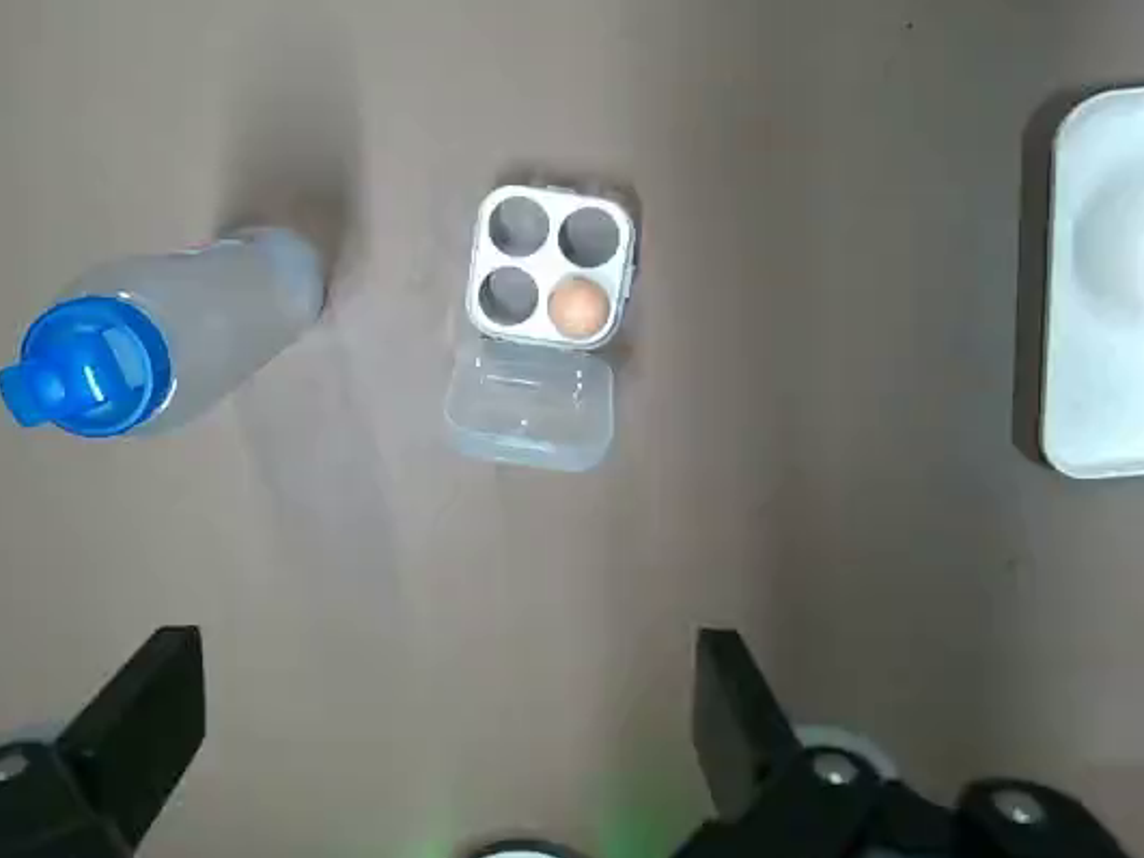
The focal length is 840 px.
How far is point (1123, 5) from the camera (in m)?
0.53
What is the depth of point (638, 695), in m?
0.67
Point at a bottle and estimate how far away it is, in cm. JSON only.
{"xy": [149, 339], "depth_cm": 37.1}
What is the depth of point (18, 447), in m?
0.64
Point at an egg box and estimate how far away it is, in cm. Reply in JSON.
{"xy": [550, 266], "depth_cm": 56.1}
